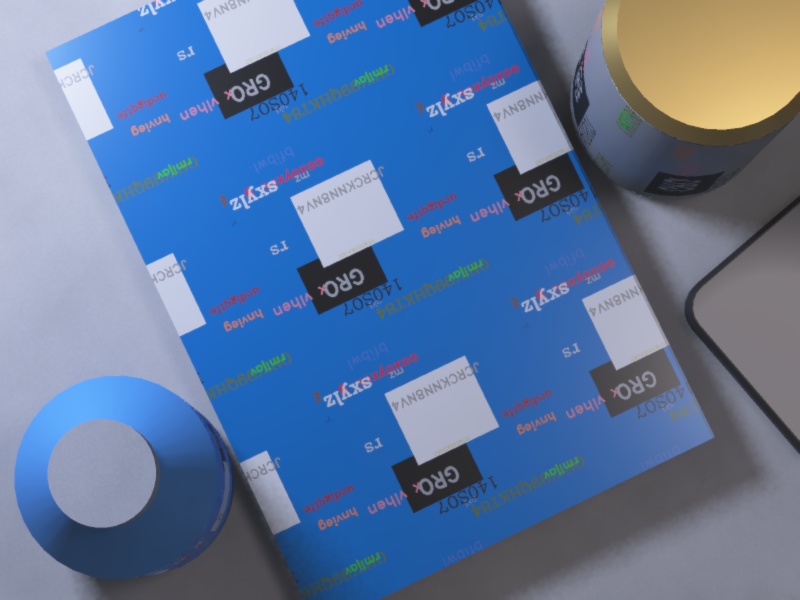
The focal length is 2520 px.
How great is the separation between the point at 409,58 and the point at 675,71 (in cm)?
12.9

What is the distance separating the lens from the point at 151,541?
723 mm

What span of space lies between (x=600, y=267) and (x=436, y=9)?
0.100 m

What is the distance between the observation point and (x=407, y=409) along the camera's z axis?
80.9 cm

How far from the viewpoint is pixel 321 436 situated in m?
0.808

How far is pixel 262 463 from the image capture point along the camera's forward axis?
2.648ft

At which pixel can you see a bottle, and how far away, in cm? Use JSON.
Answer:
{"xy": [123, 479], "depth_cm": 69.8}

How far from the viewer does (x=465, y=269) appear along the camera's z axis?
0.814 metres

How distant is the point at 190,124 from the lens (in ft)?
2.681

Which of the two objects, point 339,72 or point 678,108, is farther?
point 339,72

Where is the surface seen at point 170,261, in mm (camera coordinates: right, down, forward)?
(-74, -12, 813)

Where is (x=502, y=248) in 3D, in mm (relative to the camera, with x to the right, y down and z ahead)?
(33, -17, 815)

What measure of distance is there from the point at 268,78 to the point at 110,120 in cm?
5.3

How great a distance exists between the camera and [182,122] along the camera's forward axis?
32.18 inches

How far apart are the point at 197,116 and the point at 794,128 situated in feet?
0.649

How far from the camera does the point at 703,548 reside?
2.708 ft

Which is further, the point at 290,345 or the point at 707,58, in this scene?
the point at 290,345
